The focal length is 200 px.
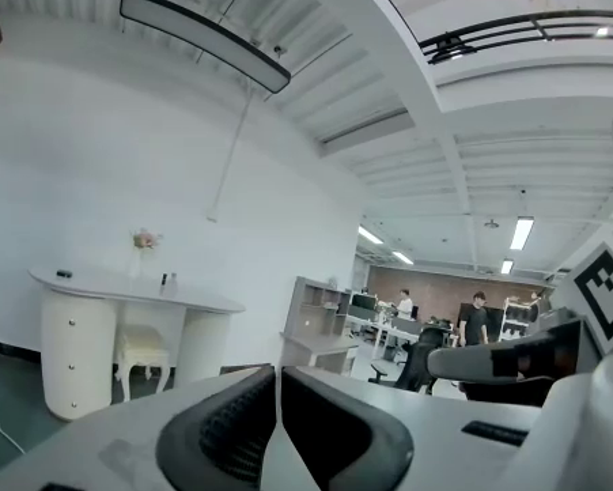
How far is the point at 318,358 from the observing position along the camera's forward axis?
2047 mm

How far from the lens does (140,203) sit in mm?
1078

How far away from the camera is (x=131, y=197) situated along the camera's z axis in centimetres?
103.2

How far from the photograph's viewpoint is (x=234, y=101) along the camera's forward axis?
1.543 metres

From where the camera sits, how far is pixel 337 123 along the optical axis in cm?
195.4

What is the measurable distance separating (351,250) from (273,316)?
53.96 inches

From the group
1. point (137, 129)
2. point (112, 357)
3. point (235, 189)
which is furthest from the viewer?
point (235, 189)

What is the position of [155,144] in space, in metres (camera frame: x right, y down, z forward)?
(-1.010, -0.735, 1.129)

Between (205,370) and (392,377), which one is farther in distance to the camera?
(392,377)

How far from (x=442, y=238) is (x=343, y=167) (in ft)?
9.733

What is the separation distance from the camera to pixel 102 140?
0.873 metres

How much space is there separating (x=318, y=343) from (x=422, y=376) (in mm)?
954

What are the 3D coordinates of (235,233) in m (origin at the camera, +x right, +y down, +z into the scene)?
(-0.562, -0.105, 1.576)

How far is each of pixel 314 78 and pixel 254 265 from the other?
1.654m

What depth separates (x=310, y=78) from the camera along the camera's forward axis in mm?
1477

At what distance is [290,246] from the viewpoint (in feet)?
6.457

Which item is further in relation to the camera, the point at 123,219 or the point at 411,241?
the point at 411,241

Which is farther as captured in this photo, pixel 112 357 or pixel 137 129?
pixel 137 129

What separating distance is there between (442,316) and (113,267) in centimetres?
613.5

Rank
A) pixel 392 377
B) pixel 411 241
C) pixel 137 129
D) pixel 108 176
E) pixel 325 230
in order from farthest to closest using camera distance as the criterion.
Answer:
pixel 411 241 → pixel 392 377 → pixel 325 230 → pixel 137 129 → pixel 108 176

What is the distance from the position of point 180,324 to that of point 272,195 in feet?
4.369

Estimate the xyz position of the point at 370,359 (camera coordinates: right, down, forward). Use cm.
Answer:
(127.2, 212.7, 353.1)

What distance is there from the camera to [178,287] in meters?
1.130
